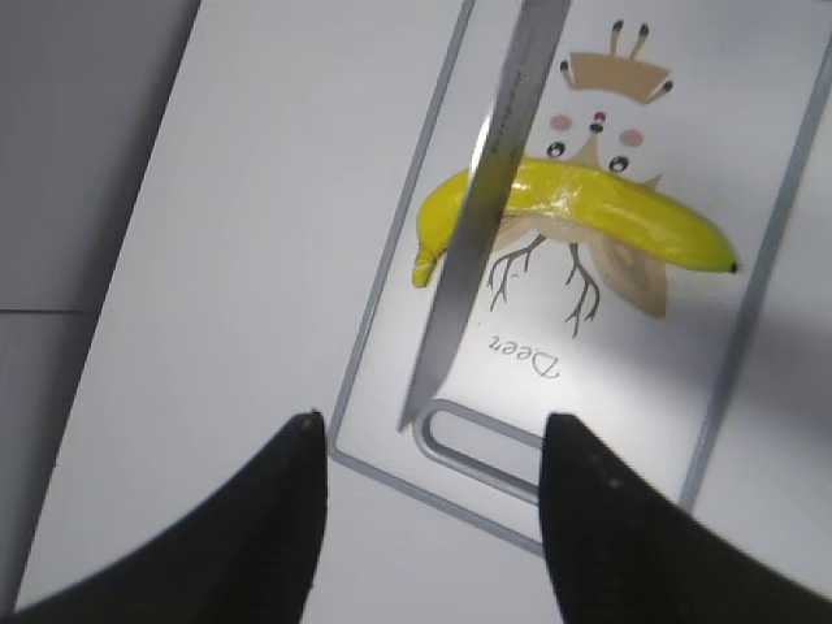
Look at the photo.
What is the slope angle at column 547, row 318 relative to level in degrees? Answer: 0
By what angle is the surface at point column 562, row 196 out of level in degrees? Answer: 15
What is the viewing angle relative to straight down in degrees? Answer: 20
